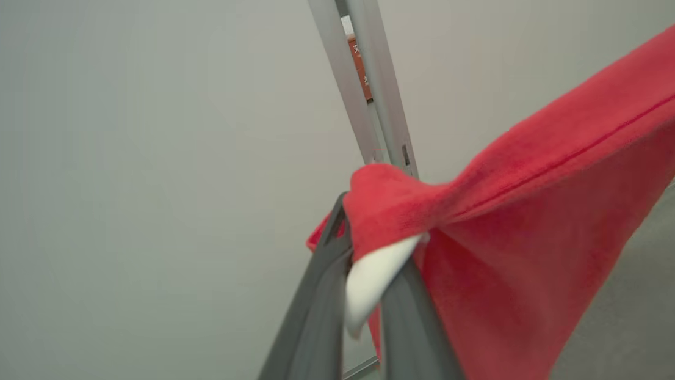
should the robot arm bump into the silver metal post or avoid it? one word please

avoid

Does the spot at <193, 230> or the spot at <217, 29> sit farther from the camera? Reply in plain English.

The spot at <193, 230> is more distant.

Need depth of the slanted metal post near <359, 91> from the camera. In centimeters, please. Reply in plain English.

I'd say 39.7 cm.

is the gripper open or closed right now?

closed, or nearly so

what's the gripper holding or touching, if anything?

a red cloth

i need the depth for the spot at <104, 54>
In centimeters, please. Reply in plain English.

Estimated at 31.7 cm.

